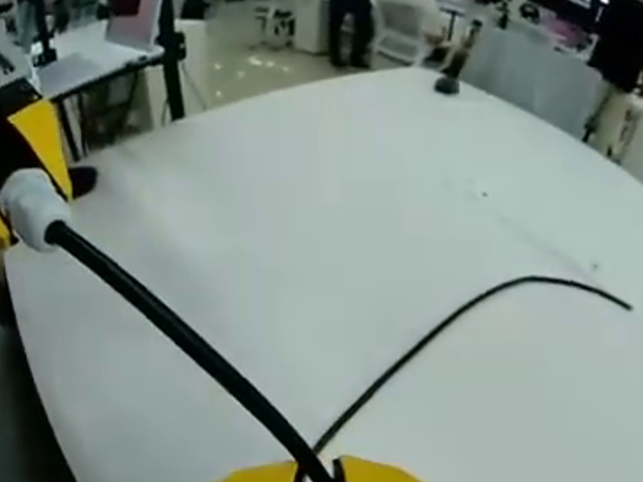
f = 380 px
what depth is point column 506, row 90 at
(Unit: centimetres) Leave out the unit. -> 103.3
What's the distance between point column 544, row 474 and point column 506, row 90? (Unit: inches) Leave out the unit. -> 44.5
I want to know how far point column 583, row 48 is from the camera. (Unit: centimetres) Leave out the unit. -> 219.9
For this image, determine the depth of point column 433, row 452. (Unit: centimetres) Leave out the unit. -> 24.3
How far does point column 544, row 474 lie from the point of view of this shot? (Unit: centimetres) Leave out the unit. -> 22.4
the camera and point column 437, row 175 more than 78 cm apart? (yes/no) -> No
